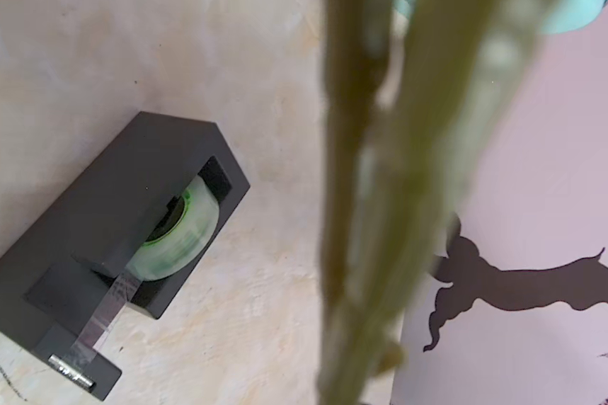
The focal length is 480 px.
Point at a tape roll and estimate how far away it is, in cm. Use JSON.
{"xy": [184, 231], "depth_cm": 20.3}
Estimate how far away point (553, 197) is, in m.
0.650
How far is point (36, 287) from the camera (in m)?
0.187
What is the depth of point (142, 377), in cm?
28.1
